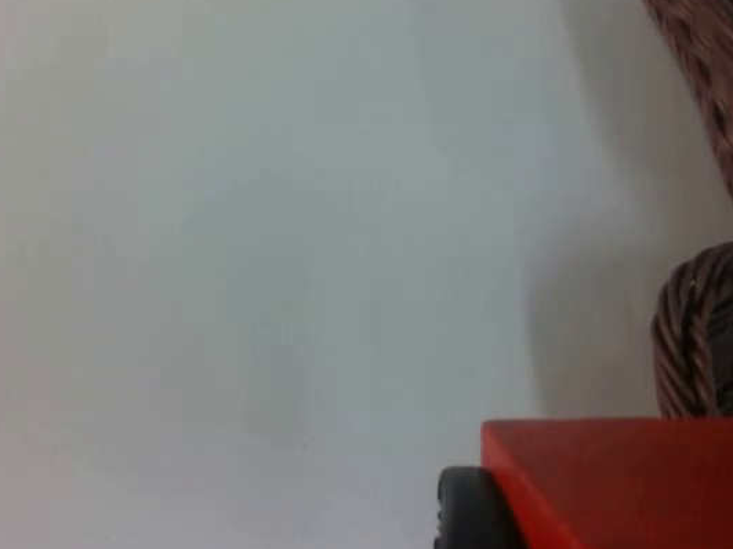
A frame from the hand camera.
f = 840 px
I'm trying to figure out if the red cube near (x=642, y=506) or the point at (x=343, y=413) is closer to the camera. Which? The red cube near (x=642, y=506)
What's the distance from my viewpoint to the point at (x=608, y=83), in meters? 0.375m
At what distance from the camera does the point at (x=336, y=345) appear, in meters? 0.310m
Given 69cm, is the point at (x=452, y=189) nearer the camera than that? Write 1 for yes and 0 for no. 1
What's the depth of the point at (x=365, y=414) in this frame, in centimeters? 30.2cm
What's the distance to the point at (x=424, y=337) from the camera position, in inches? 12.5in
